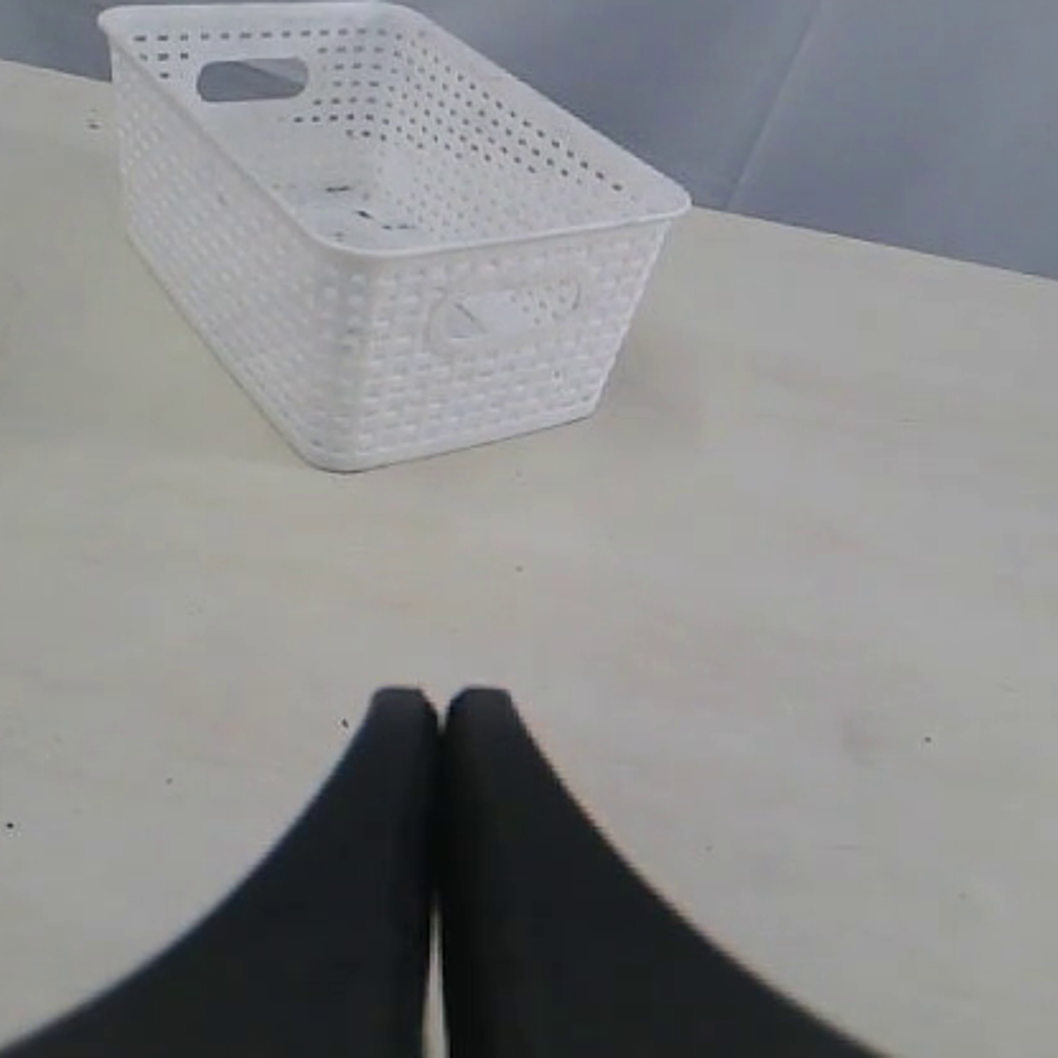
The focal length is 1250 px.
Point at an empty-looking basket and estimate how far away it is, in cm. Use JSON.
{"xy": [359, 324], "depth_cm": 38.4}
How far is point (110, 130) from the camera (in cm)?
62.1
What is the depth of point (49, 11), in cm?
102.3
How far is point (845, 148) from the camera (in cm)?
100.2
